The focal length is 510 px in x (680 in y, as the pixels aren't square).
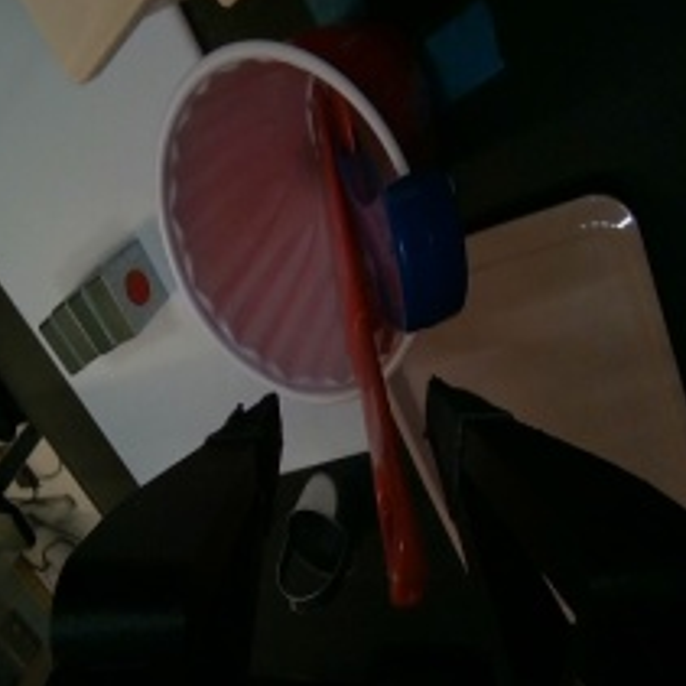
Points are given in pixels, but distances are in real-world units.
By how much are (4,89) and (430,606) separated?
0.418 meters

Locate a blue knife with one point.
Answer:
(421, 248)

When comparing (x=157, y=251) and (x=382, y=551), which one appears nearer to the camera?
(x=157, y=251)

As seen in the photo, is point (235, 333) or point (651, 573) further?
point (235, 333)

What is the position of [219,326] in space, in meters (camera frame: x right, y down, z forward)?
(-0.050, -0.005, 0.205)

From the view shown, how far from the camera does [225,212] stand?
0.206 meters

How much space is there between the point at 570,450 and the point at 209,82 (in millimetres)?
133

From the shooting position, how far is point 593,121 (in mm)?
218

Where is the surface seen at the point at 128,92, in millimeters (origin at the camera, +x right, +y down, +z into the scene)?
(-125, -109, 292)

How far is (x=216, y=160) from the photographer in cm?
19.3

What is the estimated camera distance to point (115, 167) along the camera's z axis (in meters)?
0.321

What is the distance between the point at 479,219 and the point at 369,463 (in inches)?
6.45

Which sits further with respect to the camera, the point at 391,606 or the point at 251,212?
the point at 391,606

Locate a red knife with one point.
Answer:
(372, 398)

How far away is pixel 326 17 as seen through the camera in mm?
235

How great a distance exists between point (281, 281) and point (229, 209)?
32 millimetres

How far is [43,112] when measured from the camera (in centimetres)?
32.1

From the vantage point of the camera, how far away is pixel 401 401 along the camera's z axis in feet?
1.071

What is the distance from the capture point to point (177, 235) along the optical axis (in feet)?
0.610
